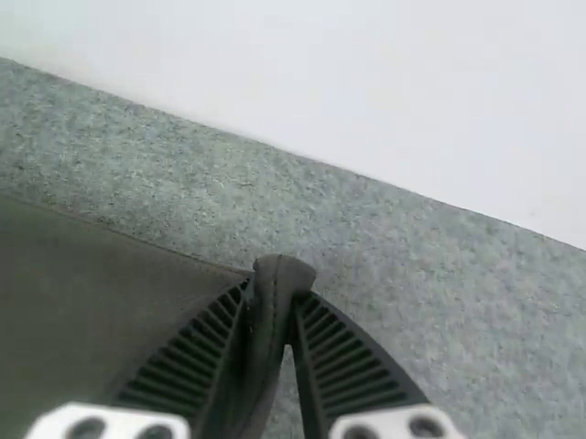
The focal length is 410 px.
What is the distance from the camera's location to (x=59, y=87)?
0.899 ft

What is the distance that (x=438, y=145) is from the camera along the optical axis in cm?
30.8

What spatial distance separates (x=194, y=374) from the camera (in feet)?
0.29

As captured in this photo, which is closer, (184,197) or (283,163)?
(184,197)

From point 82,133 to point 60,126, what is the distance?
0.043ft

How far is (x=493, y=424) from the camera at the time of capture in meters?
0.27

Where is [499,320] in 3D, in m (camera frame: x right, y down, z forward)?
(0.148, 0.075, 0.311)

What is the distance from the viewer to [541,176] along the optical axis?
12.75 inches

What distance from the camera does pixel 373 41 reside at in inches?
9.73

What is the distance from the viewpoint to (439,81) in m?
0.27

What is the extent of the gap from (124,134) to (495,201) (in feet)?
0.97

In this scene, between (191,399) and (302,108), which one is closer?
(191,399)

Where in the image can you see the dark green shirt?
[111,312]

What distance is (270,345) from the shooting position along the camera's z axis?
0.12 metres

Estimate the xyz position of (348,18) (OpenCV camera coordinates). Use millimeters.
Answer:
(27, -115, 237)

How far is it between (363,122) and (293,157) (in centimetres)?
5.9

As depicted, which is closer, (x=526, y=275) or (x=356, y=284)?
(x=356, y=284)

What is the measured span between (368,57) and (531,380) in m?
0.25
